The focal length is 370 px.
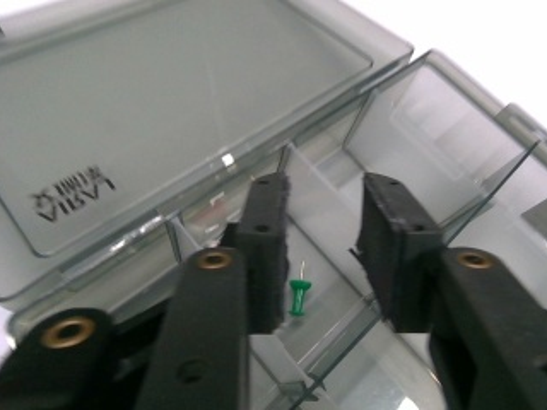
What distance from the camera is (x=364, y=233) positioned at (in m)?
0.10

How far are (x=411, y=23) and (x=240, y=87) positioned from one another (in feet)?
0.46

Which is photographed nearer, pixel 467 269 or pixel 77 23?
pixel 467 269

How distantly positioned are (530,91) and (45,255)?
0.29 m

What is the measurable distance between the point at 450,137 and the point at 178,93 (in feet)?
0.47

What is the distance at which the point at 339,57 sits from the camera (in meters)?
0.20

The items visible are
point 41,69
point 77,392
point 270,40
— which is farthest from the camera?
point 270,40

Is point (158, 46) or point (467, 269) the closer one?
point (467, 269)

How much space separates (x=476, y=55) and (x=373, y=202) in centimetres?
21.1

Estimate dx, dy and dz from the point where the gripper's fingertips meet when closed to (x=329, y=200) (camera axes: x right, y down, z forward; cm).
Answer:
(0.2, -0.4, 2.3)

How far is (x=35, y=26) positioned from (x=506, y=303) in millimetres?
223

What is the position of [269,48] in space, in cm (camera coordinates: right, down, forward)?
(-0.2, -8.6, 20.4)

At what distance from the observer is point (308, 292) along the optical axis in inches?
5.97

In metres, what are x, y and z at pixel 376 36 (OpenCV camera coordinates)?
(0.055, -0.089, 0.193)

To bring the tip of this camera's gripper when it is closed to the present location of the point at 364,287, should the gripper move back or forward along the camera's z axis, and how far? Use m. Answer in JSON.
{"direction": "forward", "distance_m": 0.039}

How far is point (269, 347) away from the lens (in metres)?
0.11

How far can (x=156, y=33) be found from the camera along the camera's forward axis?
0.20m

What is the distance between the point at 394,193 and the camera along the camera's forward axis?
3.78 inches

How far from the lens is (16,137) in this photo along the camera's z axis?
0.16 m

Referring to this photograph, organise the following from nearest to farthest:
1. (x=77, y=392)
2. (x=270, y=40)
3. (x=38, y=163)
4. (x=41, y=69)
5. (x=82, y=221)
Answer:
(x=77, y=392)
(x=82, y=221)
(x=38, y=163)
(x=41, y=69)
(x=270, y=40)

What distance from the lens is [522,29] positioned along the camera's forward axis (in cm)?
26.7

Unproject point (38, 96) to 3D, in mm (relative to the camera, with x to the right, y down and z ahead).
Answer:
(-103, -48, 171)

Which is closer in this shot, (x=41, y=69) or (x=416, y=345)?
(x=416, y=345)

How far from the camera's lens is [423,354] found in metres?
0.14

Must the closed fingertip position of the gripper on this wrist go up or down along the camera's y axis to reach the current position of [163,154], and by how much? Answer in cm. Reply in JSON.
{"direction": "up", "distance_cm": 2.4}

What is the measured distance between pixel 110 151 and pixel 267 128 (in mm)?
70

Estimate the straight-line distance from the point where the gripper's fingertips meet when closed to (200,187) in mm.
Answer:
45
